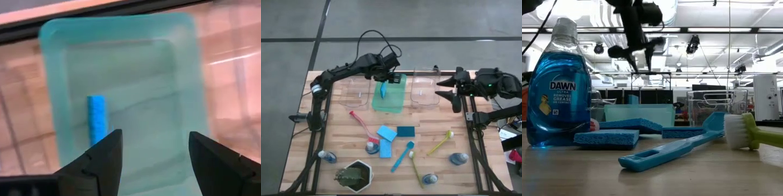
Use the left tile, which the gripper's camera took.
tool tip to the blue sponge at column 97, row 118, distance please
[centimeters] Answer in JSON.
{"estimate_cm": 8.8}
